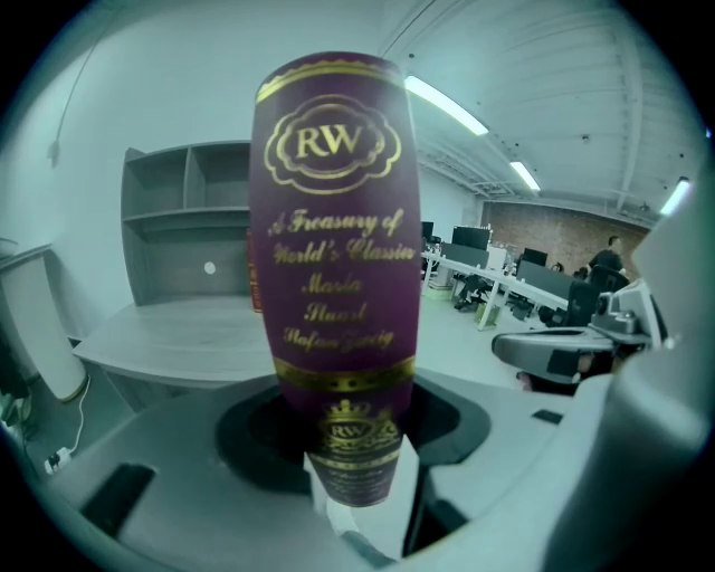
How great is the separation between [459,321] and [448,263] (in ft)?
2.743

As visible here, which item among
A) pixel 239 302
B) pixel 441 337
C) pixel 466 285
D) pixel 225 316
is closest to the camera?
pixel 225 316

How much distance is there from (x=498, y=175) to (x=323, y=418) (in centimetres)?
510.4

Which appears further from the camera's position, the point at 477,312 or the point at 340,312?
the point at 477,312

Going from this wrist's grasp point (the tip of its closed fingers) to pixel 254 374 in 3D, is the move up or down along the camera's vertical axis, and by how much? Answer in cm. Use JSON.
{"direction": "down", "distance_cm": 12.7}

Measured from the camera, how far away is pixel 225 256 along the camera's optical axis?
0.563 metres

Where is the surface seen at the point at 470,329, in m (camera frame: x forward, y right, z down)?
(1.930, 1.488, 0.568)

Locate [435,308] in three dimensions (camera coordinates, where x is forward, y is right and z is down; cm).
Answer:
(238.3, 116.9, 34.8)

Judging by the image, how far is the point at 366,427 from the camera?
60mm

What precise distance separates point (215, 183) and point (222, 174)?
44mm

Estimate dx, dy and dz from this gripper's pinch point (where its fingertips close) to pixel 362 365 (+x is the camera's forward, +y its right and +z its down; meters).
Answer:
(-0.056, -0.006, -0.026)

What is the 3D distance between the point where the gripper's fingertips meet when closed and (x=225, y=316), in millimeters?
550

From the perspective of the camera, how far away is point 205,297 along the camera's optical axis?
0.538 metres

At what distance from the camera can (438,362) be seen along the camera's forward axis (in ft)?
4.473

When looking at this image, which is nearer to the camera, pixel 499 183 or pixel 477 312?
pixel 477 312

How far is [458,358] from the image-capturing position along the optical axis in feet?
4.675

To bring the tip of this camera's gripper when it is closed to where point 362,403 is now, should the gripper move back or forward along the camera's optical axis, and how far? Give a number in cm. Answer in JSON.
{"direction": "back", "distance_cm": 5.3}

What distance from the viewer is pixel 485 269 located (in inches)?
71.50

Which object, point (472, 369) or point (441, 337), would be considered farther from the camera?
point (441, 337)

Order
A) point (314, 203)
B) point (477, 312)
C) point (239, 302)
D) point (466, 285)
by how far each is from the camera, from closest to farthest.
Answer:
point (314, 203) < point (239, 302) < point (477, 312) < point (466, 285)

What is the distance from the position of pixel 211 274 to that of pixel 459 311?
2.895 m

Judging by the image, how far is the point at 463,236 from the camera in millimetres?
2246

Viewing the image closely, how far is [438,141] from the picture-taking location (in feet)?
7.601

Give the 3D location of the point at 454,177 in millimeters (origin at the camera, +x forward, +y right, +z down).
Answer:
(3410, 2397, -2693)

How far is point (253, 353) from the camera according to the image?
340mm

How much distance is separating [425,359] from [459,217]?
173.26 inches

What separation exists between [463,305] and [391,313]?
2.920 meters
